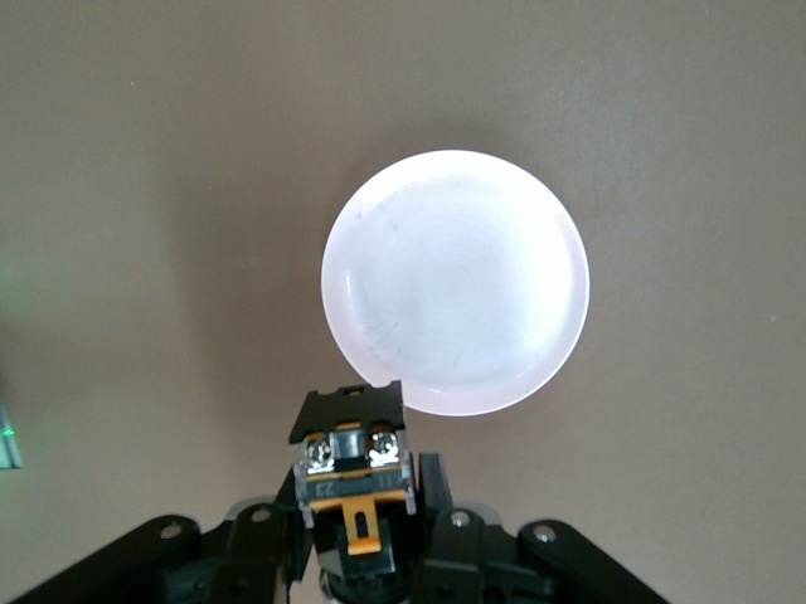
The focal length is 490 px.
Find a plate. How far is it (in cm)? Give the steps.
Location: (457, 282)
Edge pixels: (340, 212), (571, 351)
Apparent size = sqrt((571 - 340)**2 + (351 - 212)**2) = 270 px
Real size ~ 18.5 cm
Depth = focal length * real size / apparent size = 490 * 18.5 / 270 = 33.6 cm
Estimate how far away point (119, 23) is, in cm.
37.0
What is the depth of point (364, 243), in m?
0.354
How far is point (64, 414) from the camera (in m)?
0.456
